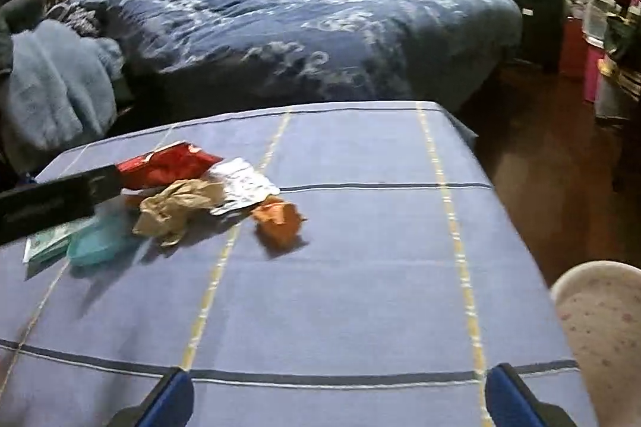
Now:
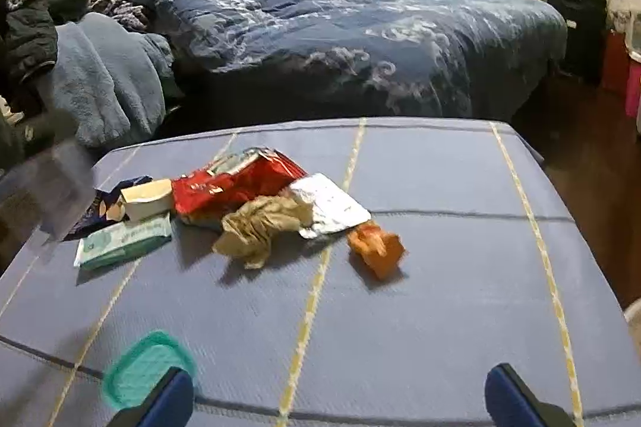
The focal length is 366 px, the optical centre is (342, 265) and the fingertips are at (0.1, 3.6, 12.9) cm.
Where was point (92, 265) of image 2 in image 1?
[39, 259]
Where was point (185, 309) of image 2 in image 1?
[110, 287]
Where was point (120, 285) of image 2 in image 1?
[59, 272]
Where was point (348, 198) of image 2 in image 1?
[262, 178]
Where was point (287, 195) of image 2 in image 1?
[203, 178]
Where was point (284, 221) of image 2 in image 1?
[195, 201]
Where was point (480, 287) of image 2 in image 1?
[383, 251]
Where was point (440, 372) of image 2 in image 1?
[335, 331]
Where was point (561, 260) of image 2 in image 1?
[470, 223]
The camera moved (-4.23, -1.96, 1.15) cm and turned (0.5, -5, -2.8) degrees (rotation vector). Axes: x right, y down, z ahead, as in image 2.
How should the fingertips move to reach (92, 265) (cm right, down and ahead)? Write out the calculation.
Match in image 1: (39, 259)
Lens distortion: too large to triangulate
Estimated depth ~ 25.8 cm
Right of the camera ~ -21.2 cm
Down from the camera ~ 0.1 cm
Offset = (right, down, depth) - fingertips = (-21.2, 0.1, 25.8) - (0.1, 3.6, 12.9) = (-21.3, -3.5, 12.9) cm
Between the fingers? no
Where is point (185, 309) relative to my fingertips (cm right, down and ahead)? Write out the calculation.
Match in image 1: (110, 287)
Lens distortion: too large to triangulate
Estimated depth ~ 22.9 cm
Right of the camera ~ -10.6 cm
Down from the camera ~ 3.0 cm
Offset = (right, down, depth) - fingertips = (-10.6, 3.0, 22.9) - (0.1, 3.6, 12.9) = (-10.7, -0.6, 10.0) cm
Between the fingers? no
